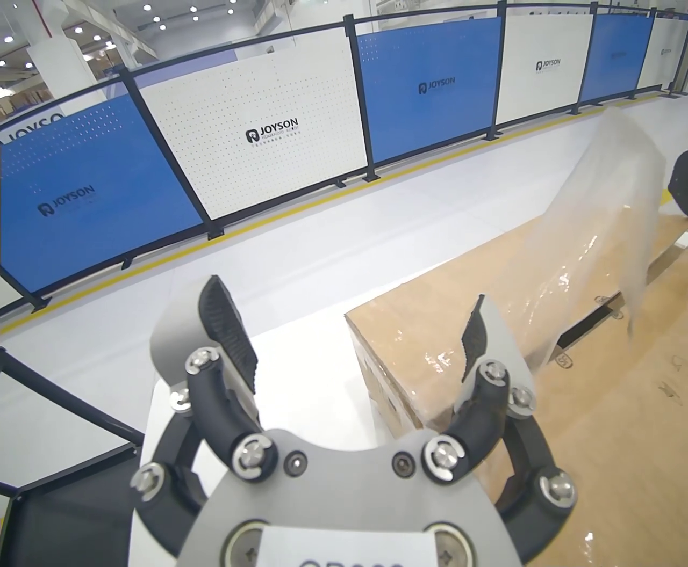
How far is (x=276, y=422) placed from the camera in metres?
0.33

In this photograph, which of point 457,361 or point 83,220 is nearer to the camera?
point 457,361

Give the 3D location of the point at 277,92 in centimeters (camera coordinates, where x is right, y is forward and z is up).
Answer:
(-52.3, 178.0, 137.4)

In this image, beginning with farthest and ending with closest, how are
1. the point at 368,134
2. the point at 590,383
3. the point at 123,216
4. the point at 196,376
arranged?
the point at 368,134, the point at 123,216, the point at 590,383, the point at 196,376

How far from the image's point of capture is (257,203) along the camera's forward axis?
218.1cm

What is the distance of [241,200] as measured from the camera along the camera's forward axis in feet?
6.92

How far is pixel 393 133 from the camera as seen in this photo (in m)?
2.31

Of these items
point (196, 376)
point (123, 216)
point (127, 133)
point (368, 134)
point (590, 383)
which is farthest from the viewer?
point (368, 134)

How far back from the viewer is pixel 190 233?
208.6 cm

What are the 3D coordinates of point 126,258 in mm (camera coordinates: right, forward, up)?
(-1812, 1993, 210)

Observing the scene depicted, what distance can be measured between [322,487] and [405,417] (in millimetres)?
145

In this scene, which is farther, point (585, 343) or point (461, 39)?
point (461, 39)

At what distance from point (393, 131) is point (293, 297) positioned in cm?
183.7

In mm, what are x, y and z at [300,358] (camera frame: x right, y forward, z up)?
(-77, 397, -115)

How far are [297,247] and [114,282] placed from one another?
150.0 centimetres

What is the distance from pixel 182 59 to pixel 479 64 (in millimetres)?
2387

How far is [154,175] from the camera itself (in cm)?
174.6

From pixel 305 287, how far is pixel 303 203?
3.703 ft

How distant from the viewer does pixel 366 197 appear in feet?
7.18

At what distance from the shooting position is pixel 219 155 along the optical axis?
1.85 metres

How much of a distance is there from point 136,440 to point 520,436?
0.74 meters

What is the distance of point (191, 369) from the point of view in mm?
72

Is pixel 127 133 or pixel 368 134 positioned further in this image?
pixel 368 134
